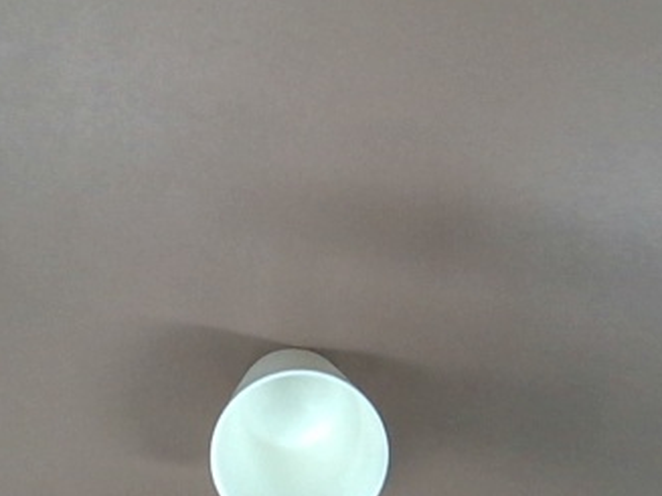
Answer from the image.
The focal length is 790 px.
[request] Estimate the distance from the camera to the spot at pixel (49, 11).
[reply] Maybe 38.5 cm.
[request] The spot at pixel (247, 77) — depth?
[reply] I'd estimate 39.7 cm.
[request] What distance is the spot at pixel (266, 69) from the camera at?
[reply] The depth is 39.8 cm.
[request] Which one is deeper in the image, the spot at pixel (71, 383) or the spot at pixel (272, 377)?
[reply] The spot at pixel (71, 383) is further away.
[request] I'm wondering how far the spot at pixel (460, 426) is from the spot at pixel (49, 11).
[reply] It's about 30.4 cm.
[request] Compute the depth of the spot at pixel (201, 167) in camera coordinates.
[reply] 40.0 cm from the camera.
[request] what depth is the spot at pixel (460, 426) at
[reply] It's about 42.9 cm away.
